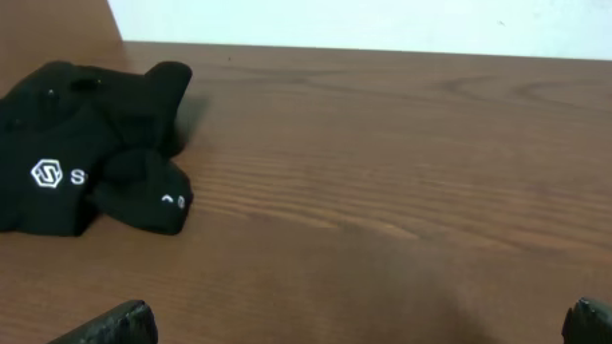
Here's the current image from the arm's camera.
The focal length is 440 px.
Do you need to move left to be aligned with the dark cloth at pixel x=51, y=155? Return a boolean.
True
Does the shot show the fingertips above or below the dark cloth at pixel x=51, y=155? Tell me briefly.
The fingertips appear below the dark cloth at pixel x=51, y=155 in the shot.
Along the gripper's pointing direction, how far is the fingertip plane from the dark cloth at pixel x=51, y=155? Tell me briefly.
Looks like 241 mm.
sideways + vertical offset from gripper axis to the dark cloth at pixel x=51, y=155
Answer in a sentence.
The gripper should go 247 mm left and 69 mm down.
